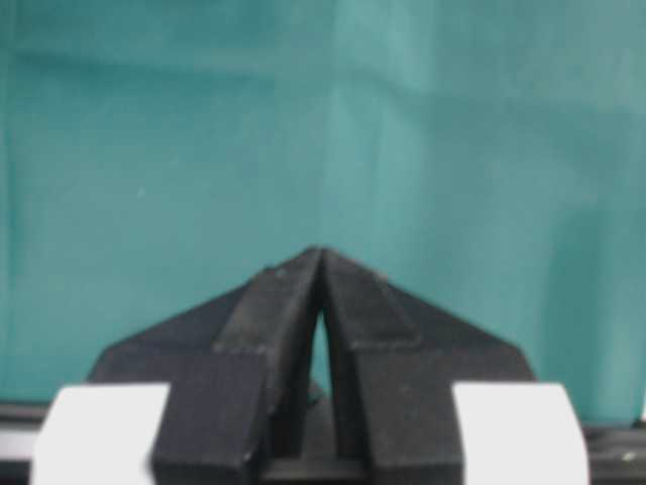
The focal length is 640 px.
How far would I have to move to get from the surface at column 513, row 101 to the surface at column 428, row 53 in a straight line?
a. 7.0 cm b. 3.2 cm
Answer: a
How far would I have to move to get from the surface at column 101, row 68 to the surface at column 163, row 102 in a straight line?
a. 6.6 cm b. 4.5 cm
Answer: b
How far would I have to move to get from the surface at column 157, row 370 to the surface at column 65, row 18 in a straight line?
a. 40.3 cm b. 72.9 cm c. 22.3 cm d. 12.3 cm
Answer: a
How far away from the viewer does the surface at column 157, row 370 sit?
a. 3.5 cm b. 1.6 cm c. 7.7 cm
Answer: c
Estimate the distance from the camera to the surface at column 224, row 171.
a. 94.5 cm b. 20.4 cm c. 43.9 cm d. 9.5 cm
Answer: c
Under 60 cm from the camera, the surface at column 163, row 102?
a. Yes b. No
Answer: a
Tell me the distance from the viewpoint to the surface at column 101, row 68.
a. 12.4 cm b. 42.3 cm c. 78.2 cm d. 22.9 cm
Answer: b
